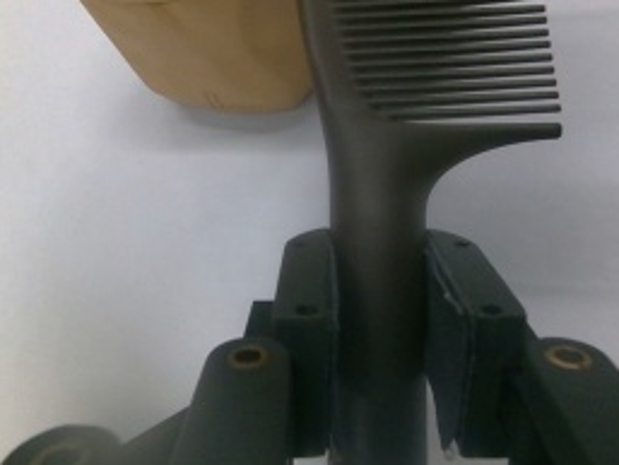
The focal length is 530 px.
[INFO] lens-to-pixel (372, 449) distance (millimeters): 83
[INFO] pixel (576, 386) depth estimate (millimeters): 61
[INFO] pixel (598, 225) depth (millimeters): 149
